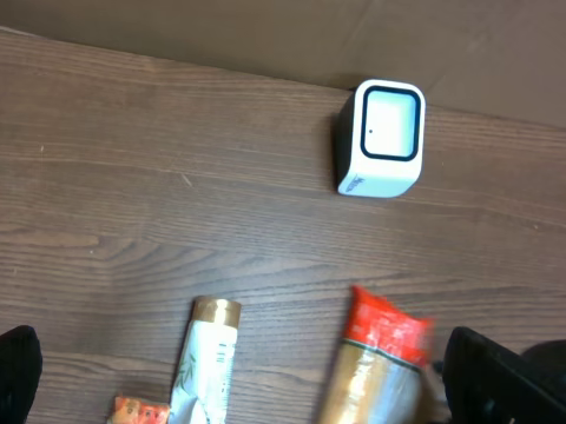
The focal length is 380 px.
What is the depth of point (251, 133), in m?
0.502
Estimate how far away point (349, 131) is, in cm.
45.5
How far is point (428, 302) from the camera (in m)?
0.467
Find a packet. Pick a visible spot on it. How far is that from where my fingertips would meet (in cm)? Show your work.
Where the fingertips would meet: at (234, 348), depth ≈ 9.5 cm
Packet: at (373, 393), depth ≈ 40.3 cm
Ahead = object depth − fingertip depth = 40.3 − 9.5 = 30.8 cm
Right of the fingertips ≈ 14.3 cm
Down from the fingertips ≈ 15.8 cm
Total distance = √(ahead² + right² + down²) = √(30.8² + 14.3² + 15.8²) = 37.5 cm
